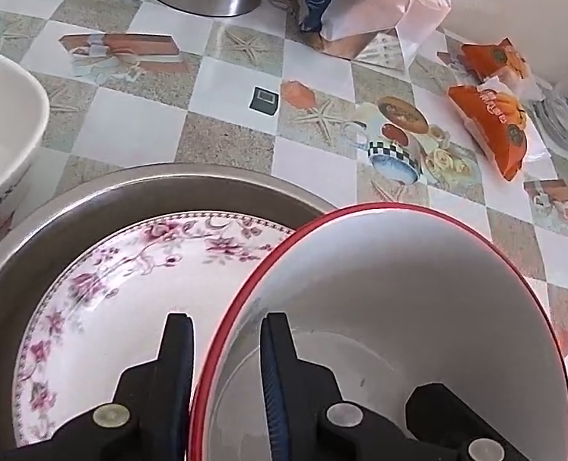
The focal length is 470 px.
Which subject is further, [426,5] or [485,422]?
[426,5]

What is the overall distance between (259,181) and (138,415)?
0.566ft

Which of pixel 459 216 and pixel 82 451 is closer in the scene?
pixel 82 451

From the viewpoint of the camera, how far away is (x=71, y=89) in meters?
0.29

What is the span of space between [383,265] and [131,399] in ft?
0.27

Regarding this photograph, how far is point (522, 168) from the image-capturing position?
437mm

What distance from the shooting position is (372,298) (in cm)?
14.9

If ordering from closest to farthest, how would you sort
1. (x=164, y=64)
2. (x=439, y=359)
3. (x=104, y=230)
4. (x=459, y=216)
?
(x=439, y=359)
(x=104, y=230)
(x=164, y=64)
(x=459, y=216)

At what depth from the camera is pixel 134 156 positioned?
0.29 meters

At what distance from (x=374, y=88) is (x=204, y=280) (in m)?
0.27

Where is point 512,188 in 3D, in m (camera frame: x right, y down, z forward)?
(0.223, -0.038, 0.415)

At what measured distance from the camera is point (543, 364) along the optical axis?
0.12 metres

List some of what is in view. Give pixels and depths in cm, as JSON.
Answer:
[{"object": "floral plate", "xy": [105, 294], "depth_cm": 19.9}]

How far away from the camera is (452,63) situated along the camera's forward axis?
491 millimetres

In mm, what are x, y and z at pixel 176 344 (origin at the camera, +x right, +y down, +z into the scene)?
(-24, 26, 101)

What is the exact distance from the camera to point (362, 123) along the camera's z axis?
37.5 cm

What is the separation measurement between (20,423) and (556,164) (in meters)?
0.55

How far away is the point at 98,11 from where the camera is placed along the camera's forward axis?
33.8 centimetres
